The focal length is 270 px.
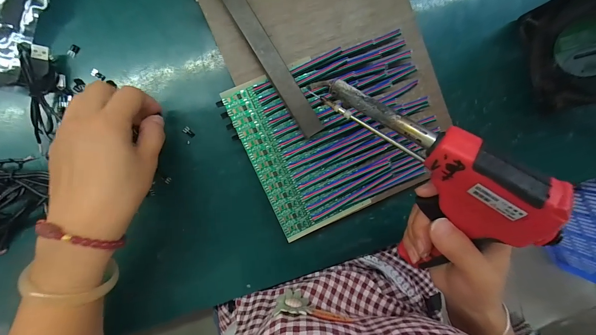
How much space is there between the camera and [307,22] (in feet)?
0.886

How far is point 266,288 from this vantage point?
31.8cm

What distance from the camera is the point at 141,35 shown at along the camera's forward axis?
289 mm

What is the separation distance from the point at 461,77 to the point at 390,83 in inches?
4.88

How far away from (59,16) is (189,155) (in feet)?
0.585

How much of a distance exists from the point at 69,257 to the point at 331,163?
0.758 feet

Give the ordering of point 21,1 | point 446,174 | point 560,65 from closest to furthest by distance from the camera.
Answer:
1. point 446,174
2. point 21,1
3. point 560,65

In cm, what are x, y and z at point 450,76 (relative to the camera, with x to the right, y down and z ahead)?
(19.0, -11.3, 33.7)

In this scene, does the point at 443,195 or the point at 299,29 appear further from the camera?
the point at 299,29

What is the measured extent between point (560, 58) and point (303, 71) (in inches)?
11.49

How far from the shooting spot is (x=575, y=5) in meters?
0.286

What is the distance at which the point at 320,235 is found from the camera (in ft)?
1.054

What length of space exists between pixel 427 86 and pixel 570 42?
0.161 metres

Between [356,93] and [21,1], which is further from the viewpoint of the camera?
[21,1]

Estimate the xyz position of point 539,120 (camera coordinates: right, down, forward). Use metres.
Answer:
(0.309, -0.060, 0.346)

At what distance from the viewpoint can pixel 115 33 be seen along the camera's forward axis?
28.4 cm

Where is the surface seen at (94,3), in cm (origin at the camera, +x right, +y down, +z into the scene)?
(-20.5, -16.5, 27.2)

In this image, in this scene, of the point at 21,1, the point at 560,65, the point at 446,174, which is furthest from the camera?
the point at 560,65

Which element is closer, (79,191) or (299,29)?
(79,191)

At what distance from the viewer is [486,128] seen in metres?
0.341

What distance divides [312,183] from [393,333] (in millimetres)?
146

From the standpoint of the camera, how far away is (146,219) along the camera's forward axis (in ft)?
0.963

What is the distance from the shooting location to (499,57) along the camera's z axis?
1.114 feet
